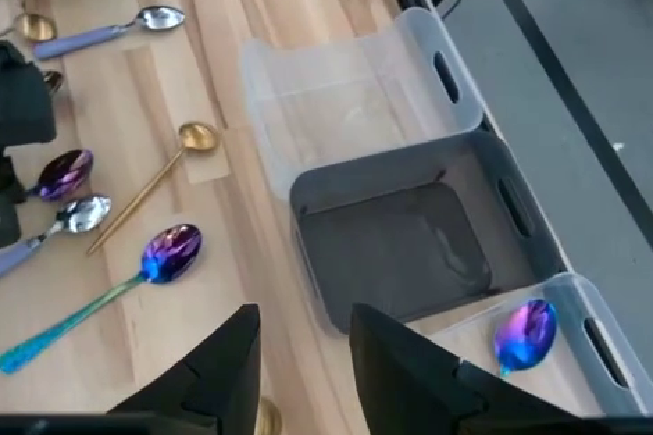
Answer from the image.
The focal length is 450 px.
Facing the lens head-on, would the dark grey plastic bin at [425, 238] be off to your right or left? left
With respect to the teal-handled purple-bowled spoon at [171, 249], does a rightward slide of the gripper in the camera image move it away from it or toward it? away from it
